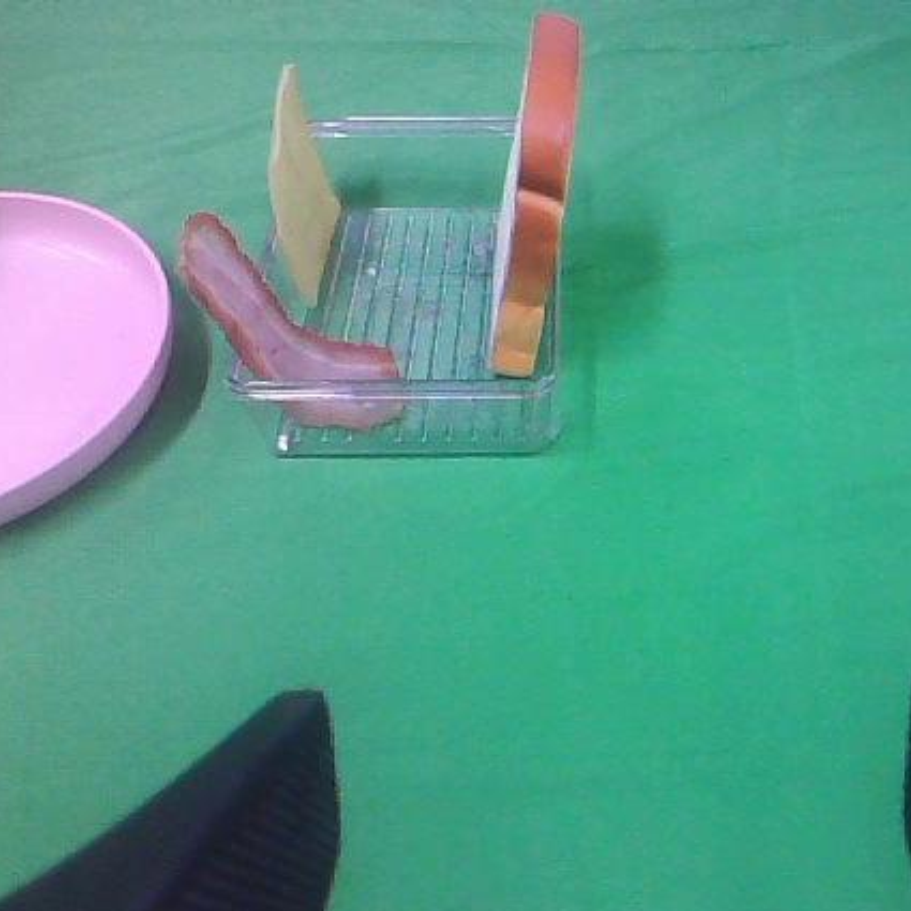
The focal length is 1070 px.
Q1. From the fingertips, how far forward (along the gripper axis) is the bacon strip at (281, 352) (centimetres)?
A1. 33.9

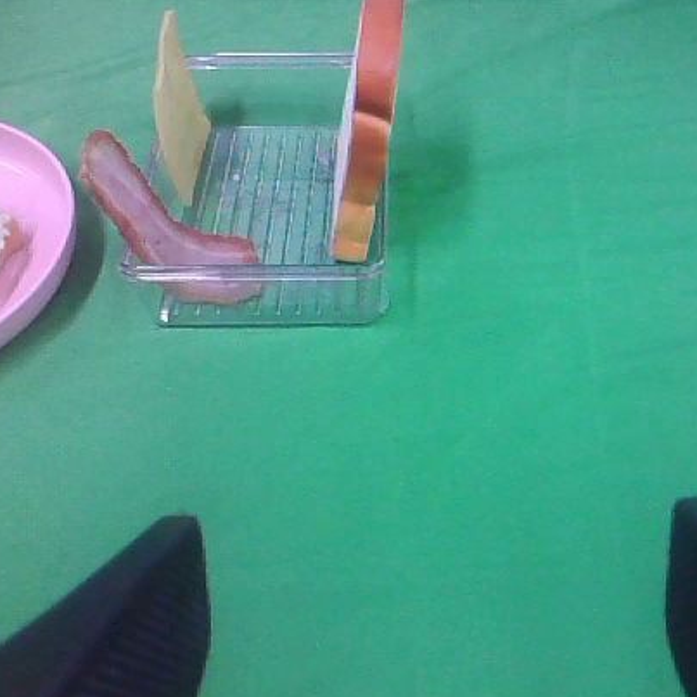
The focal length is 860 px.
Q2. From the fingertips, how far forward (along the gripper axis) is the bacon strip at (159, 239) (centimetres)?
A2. 33.8

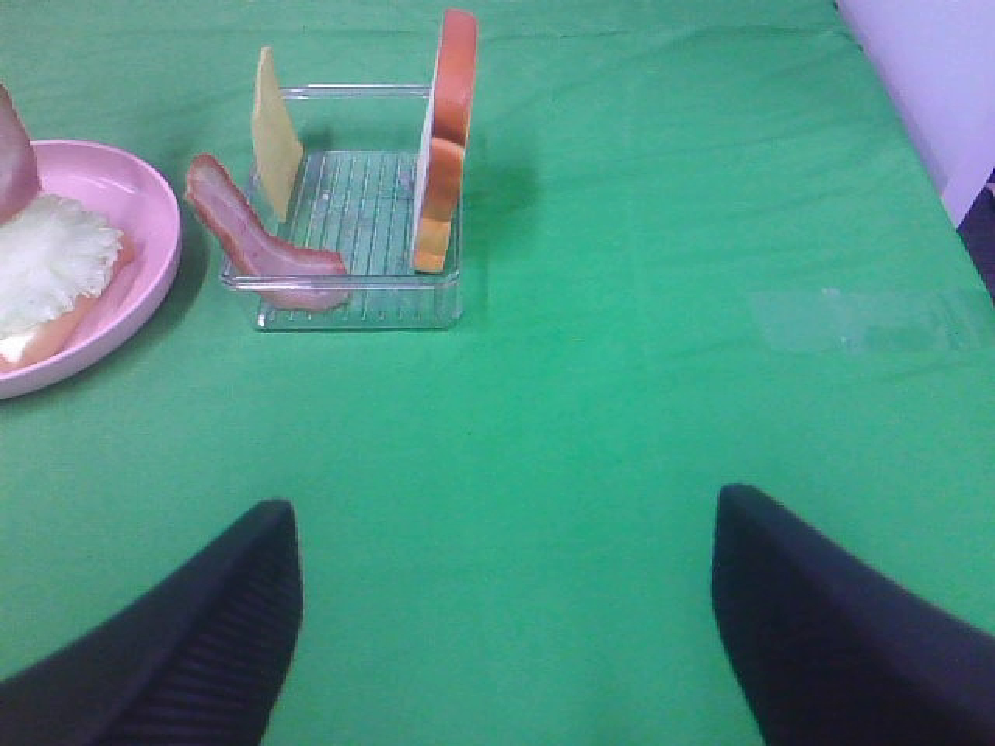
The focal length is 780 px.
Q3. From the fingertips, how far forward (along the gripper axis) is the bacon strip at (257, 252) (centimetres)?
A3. 33.9

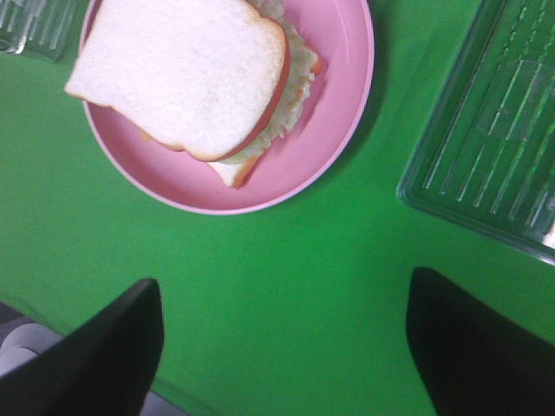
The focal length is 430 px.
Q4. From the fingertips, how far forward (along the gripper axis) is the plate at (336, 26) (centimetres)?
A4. 21.0

